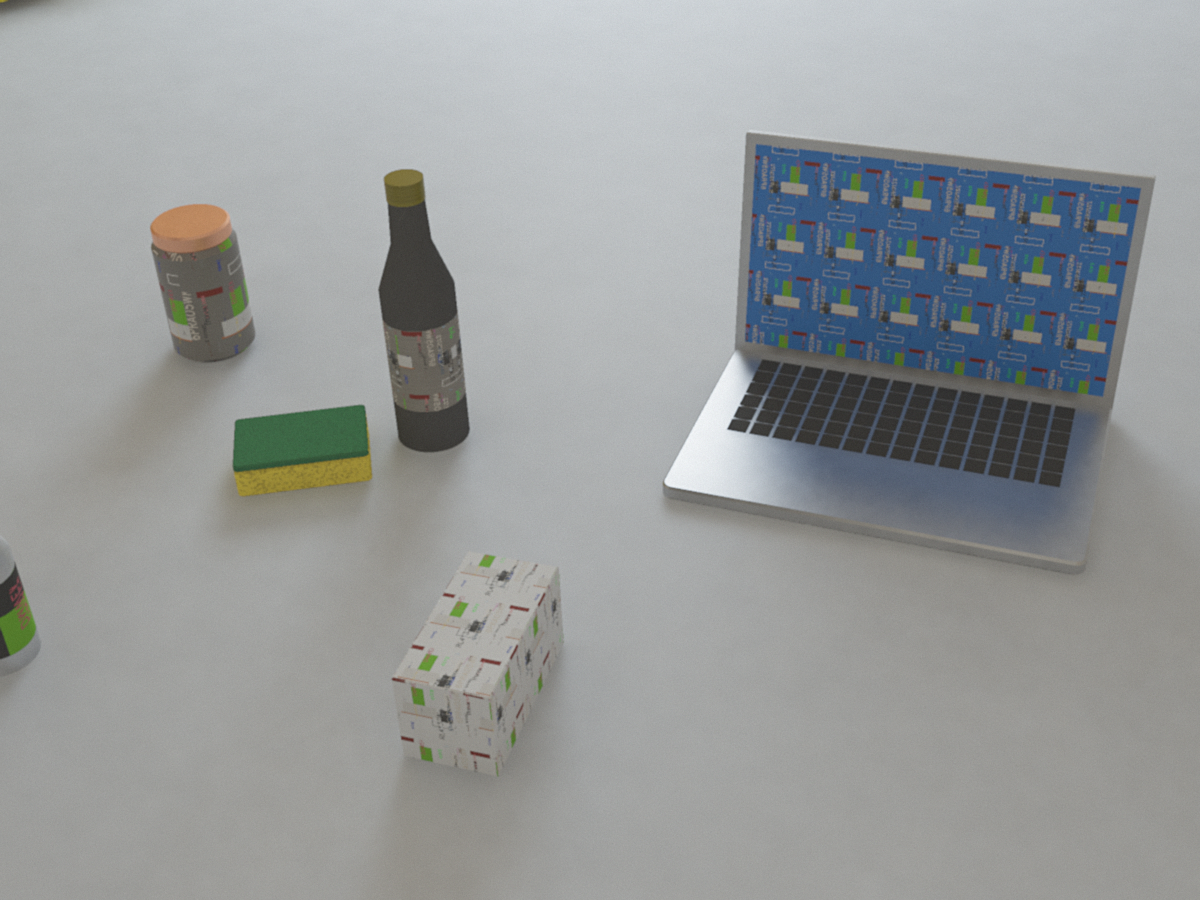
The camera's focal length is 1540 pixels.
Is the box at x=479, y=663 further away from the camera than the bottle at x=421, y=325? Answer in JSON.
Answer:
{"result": false}
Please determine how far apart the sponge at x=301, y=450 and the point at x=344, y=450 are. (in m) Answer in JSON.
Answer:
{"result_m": 0.03}
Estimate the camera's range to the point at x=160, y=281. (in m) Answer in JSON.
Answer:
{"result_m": 1.35}
